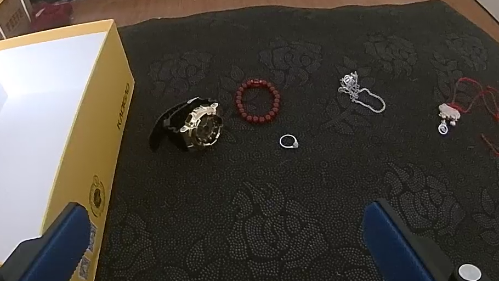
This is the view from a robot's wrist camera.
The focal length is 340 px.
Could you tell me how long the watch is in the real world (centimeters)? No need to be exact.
8
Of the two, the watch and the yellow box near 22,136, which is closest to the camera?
watch
